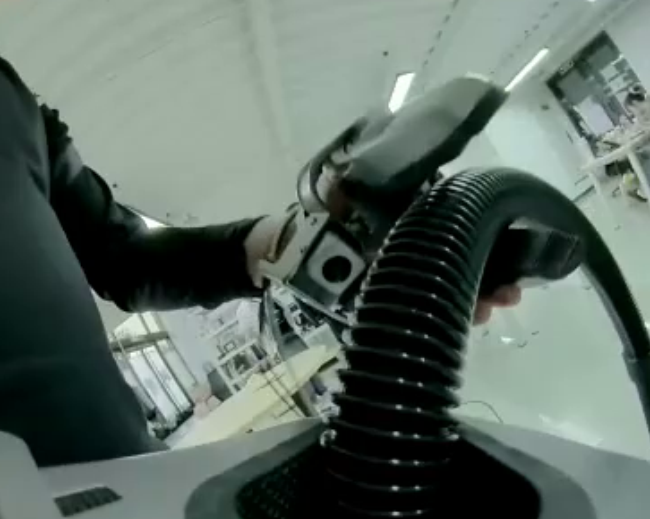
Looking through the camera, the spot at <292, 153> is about 354.1 cm away.
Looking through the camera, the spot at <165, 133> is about 229.9 cm away.
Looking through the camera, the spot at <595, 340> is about 93.9 cm away.
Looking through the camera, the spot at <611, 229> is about 186.6 cm away.
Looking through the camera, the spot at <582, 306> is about 125.9 cm away.
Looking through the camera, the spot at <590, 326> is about 105.9 cm away.
